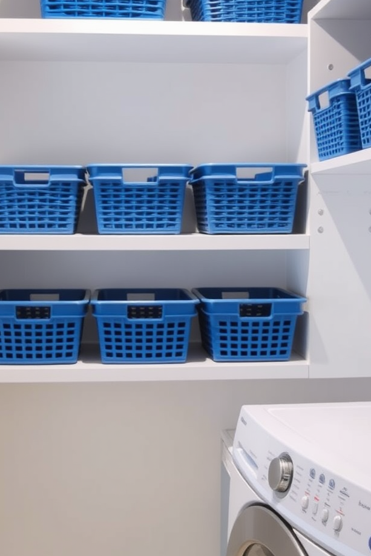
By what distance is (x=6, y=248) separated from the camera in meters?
1.89

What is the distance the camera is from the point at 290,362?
6.67 feet

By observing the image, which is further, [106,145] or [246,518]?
[106,145]

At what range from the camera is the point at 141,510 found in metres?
2.31

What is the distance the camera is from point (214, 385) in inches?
90.6

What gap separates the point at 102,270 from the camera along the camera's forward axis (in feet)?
7.37

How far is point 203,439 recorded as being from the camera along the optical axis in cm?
231

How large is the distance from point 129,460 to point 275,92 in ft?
4.37

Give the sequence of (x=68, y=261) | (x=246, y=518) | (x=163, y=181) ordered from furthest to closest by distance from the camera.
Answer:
1. (x=68, y=261)
2. (x=163, y=181)
3. (x=246, y=518)

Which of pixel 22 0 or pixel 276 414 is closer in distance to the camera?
pixel 276 414

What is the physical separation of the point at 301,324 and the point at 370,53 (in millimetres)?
847

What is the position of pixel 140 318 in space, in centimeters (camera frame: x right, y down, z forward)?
(-13, 12, 199)

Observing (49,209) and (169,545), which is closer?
(49,209)

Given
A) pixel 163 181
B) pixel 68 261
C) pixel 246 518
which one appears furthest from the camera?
pixel 68 261

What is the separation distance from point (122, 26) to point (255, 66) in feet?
1.88

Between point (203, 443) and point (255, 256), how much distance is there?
66 centimetres

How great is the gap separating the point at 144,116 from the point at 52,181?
1.61 feet

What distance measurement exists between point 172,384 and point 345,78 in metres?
1.15

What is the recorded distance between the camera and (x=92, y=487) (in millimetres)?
2289

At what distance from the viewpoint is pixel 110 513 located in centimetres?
230

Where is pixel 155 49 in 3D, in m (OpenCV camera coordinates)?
(-0.09, -0.69, 2.02)

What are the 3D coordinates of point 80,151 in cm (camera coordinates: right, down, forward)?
(-35, -42, 221)

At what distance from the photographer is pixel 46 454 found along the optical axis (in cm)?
227
